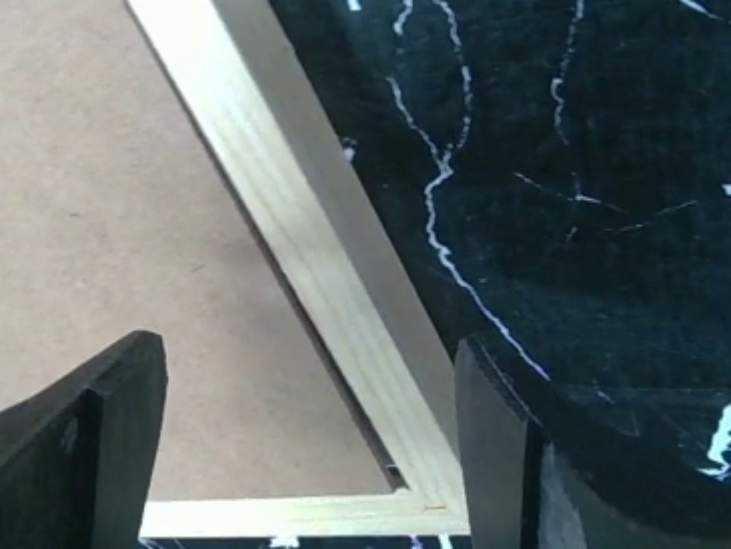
- measured depth of the spot at column 229, row 359: 7.7 inches
- measured depth of the spot at column 305, row 371: 7.5 inches
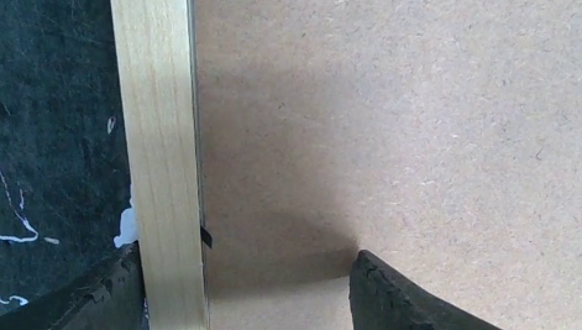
- measured depth of the spot at column 318, row 51: 5.2 inches
- measured depth of the spot at column 539, row 230: 6.4 inches
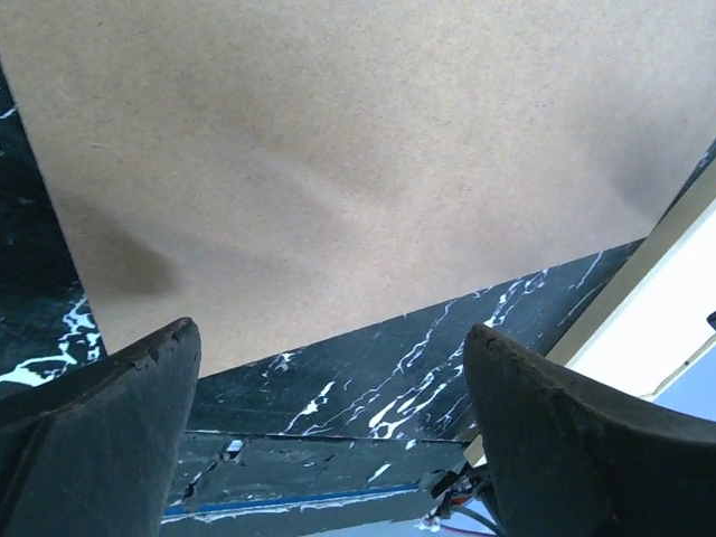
- measured depth of the spot at column 479, row 262: 9.2 inches
- measured depth of the spot at column 295, row 45: 4.8 inches
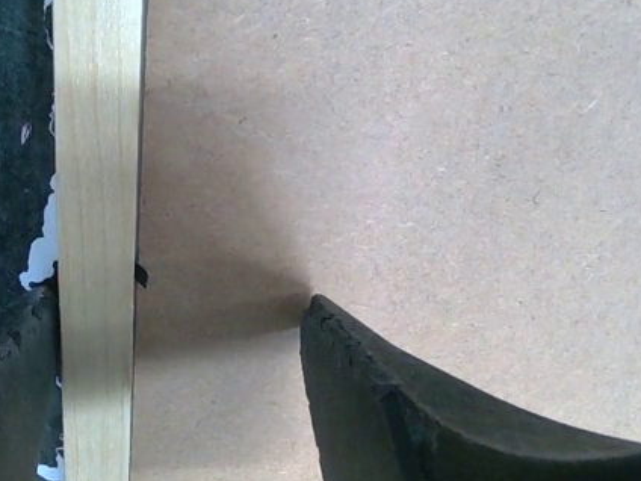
- measured depth of the spot at column 425, row 159: 5.9 inches
- measured depth of the spot at column 619, row 362: 7.9 inches
